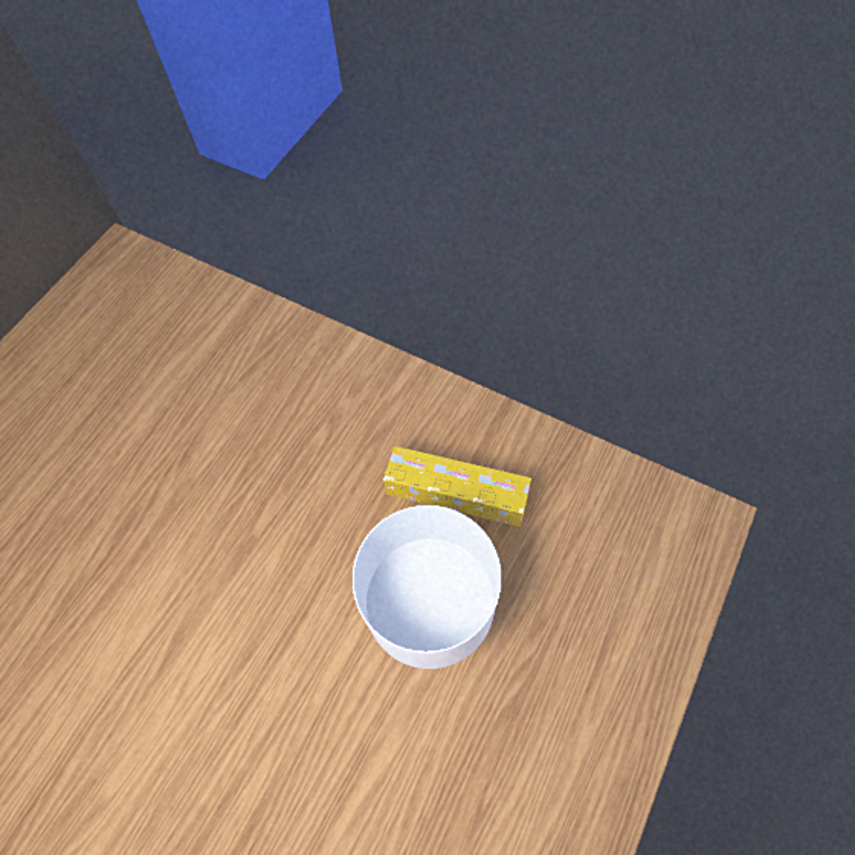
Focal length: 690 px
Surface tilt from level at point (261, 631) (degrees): 0
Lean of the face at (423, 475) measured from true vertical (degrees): 90
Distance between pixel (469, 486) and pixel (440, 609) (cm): 16.7
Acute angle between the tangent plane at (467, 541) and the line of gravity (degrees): 1
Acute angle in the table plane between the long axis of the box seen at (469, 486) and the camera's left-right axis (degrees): 15
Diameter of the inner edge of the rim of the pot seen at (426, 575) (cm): 17.0
